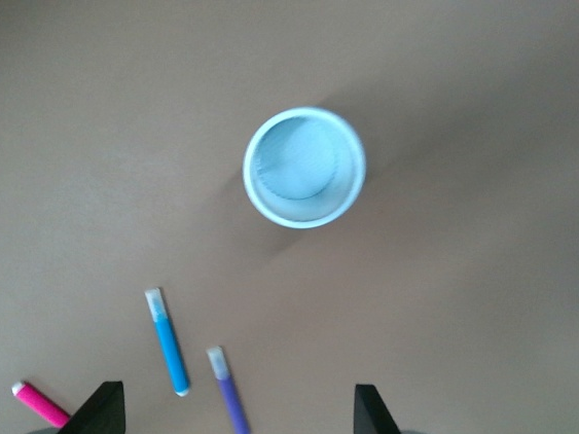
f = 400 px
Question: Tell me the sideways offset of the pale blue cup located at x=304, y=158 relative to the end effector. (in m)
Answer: 0.047 meters right.

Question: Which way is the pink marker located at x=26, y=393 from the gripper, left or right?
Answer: Left.

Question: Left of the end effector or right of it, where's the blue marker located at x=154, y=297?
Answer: Left.

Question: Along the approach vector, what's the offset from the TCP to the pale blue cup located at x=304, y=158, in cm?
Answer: 23.8 centimeters.

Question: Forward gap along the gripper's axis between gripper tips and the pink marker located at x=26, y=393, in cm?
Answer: 29.4 centimeters.

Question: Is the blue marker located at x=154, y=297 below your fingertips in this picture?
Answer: No.

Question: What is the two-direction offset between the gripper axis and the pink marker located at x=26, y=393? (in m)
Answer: 0.277 meters left, then 0.148 meters down.

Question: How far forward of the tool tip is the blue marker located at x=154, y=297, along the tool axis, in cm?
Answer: 27.1 centimeters.

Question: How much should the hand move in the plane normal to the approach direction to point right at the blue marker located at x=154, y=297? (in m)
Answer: 0.113 meters left, then 0.026 meters down.

